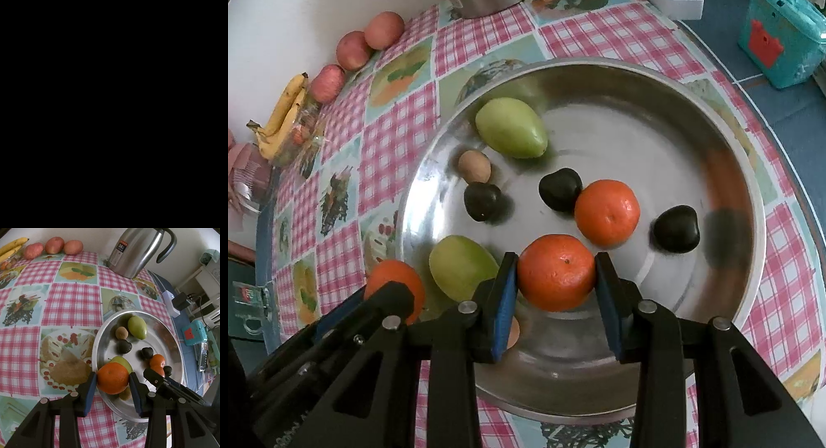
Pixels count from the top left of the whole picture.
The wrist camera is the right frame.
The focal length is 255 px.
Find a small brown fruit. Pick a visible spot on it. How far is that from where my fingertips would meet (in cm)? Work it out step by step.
Where the fingertips would meet: at (556, 264), depth ≈ 12.9 cm
Small brown fruit: at (474, 166), depth ≈ 16.6 cm
Forward = object depth - fingertip depth = 16.6 - 12.9 = 3.7 cm
Right of the fingertips ≈ -5.5 cm
Down from the fingertips ≈ -5.6 cm
Total distance = √(forward² + right² + down²) = √(3.7² + (-5.5)² + (-5.6)²) = 8.7 cm
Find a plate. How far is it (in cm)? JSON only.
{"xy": [638, 109], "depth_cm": 16.0}
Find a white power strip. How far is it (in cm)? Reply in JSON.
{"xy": [684, 5], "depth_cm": 17.5}
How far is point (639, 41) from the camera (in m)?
0.190
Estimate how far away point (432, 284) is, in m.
0.150
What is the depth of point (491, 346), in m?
0.064
